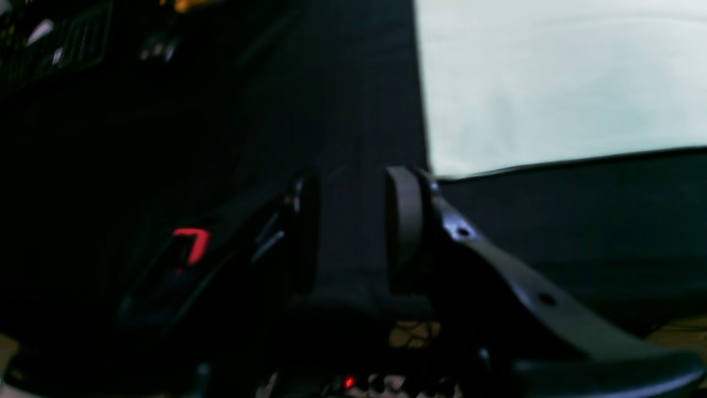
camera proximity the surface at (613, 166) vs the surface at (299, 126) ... The surface at (613, 166)
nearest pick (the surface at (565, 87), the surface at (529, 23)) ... The surface at (565, 87)
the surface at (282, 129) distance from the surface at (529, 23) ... 235 mm
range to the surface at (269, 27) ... 360 mm
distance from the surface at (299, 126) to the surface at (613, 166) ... 239 mm
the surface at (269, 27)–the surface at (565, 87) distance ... 322 mm
